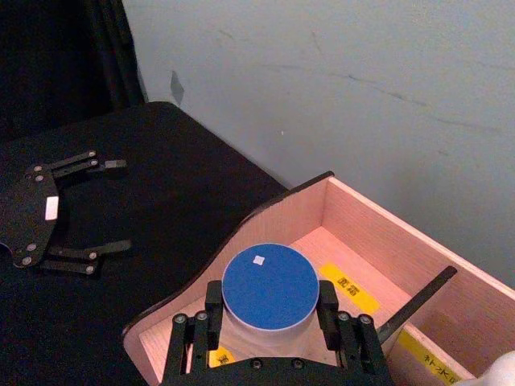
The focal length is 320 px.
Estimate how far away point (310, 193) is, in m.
0.250
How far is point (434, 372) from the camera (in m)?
0.163
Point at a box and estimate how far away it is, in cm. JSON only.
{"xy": [265, 221], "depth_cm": 23.5}
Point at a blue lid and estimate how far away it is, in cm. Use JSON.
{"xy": [268, 287], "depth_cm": 15.2}
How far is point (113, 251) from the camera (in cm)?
23.3
